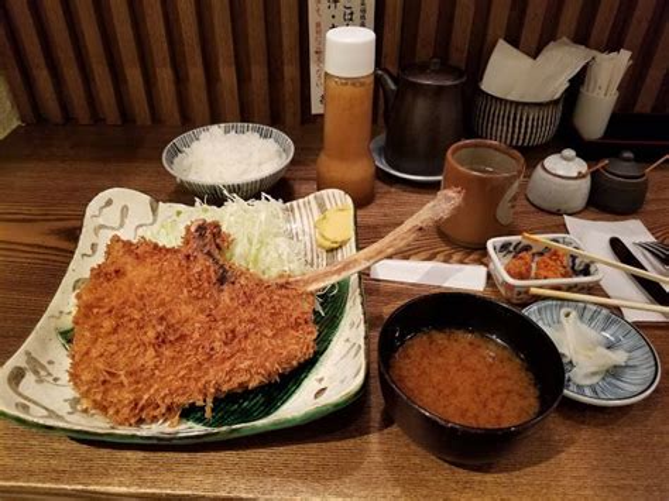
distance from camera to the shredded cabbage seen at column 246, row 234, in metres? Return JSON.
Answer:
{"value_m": 0.64}
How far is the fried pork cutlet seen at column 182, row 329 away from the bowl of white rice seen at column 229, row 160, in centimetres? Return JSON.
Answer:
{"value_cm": 22}
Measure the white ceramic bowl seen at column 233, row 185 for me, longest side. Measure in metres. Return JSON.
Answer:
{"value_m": 0.12}
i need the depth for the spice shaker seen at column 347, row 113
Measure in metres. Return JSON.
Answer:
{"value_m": 0.67}
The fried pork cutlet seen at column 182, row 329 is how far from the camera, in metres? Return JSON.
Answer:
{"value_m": 0.54}
